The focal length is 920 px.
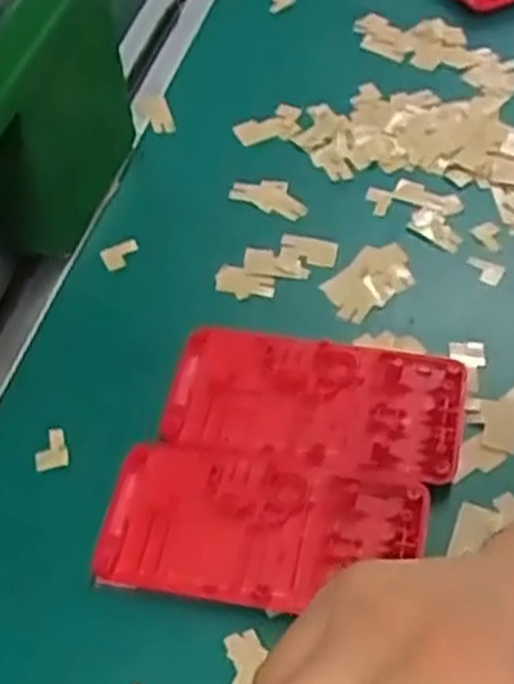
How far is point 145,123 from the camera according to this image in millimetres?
516

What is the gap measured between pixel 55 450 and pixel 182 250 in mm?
126

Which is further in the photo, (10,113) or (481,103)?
(481,103)

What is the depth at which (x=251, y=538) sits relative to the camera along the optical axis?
352 millimetres

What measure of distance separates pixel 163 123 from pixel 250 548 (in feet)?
0.85

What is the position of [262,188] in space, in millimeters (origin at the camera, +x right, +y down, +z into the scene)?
(3, -78, 479)

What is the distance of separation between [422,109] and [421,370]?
181 mm

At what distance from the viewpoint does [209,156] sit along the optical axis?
49.5 centimetres

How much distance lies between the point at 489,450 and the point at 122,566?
0.16m

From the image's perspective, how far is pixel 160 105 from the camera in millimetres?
523

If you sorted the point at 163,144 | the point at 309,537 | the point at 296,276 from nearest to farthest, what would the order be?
the point at 309,537, the point at 296,276, the point at 163,144

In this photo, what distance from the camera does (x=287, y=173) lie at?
1.588 feet

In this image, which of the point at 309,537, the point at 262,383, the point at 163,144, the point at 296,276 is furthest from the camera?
the point at 163,144

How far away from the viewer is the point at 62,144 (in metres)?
0.42

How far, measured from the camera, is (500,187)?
472 millimetres

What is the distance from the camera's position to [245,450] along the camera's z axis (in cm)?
37.4

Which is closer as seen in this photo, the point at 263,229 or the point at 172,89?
the point at 263,229

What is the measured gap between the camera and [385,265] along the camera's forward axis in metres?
0.44

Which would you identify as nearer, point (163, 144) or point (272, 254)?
point (272, 254)

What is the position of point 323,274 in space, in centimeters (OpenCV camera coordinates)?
(3.2, -3.2, 44.4)

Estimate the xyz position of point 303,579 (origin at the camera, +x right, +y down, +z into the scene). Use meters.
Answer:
(0.017, 0.090, 0.342)

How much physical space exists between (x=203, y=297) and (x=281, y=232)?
0.176ft

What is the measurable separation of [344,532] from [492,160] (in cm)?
22.6
